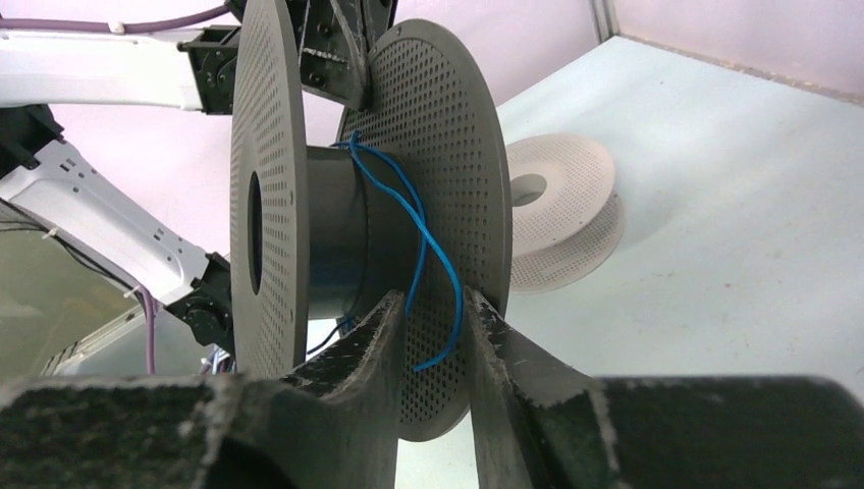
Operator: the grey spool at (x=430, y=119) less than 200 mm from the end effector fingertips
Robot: Yes
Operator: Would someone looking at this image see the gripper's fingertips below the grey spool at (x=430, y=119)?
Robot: Yes
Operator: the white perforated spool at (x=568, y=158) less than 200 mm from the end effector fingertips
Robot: No
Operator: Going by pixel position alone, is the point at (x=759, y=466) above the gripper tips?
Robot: No
